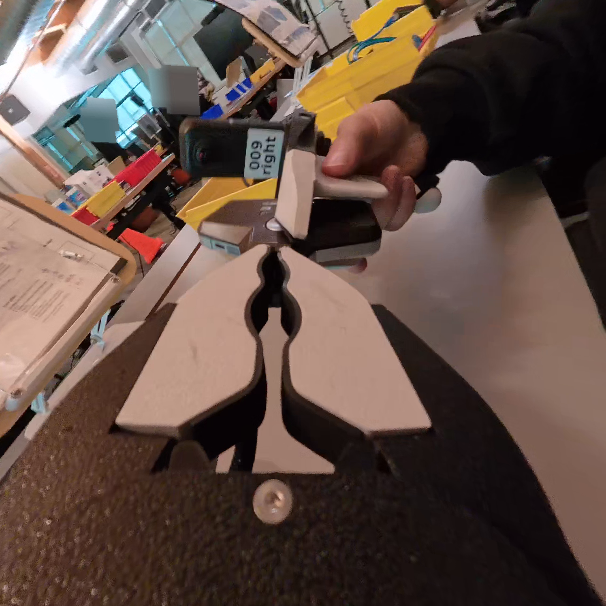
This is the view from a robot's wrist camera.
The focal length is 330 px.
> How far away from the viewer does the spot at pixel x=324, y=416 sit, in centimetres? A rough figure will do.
It's roughly 7 centimetres from the lens.
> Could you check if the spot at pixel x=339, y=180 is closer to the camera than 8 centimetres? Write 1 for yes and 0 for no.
0
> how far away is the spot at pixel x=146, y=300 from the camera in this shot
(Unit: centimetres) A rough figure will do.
About 65 centimetres.
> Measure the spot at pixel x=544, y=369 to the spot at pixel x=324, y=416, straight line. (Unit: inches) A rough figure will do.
~8 inches
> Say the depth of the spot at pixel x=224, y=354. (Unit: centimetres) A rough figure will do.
Maybe 8 centimetres.
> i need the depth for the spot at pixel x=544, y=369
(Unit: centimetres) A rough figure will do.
The camera is 22 centimetres from the spot at pixel x=544, y=369.
